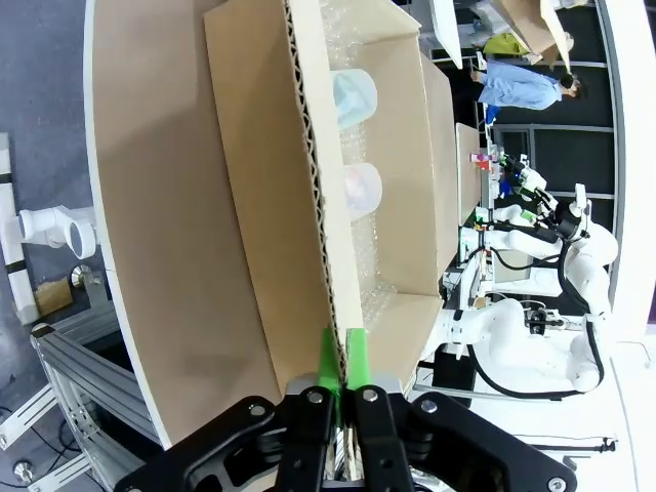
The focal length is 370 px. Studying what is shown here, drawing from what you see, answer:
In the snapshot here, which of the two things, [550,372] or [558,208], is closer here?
[558,208]

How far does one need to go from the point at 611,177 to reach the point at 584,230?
4.244 meters

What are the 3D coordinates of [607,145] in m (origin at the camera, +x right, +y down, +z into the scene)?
(3.541, -1.350, 3.616)

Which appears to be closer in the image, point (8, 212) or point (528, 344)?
point (8, 212)

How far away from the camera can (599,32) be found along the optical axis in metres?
3.155

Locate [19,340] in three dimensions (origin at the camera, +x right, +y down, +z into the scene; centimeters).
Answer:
(-90.4, 26.2, 79.7)

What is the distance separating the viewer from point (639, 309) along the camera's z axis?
12.072ft

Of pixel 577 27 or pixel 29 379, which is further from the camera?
pixel 577 27

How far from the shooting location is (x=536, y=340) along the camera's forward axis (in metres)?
1.053

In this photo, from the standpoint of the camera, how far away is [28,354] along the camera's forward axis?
2.680 ft

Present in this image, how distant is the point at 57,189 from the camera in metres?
0.942

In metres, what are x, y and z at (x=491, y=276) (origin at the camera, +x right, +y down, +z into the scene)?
(1.589, 0.239, 3.364)

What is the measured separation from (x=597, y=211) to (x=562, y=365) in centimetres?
409.6

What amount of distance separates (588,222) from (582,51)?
4.384 m

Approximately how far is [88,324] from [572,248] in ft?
4.329

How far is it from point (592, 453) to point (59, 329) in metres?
1.437

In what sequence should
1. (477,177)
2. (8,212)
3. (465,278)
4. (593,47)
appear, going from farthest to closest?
1. (593,47)
2. (477,177)
3. (465,278)
4. (8,212)

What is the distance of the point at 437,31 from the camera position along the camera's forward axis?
1043 millimetres

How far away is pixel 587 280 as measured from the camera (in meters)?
0.780

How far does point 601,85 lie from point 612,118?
0.437 meters

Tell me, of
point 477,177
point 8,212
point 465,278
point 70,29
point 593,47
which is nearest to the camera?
point 8,212

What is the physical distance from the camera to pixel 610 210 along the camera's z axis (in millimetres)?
3810

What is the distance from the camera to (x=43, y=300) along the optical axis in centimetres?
86.7
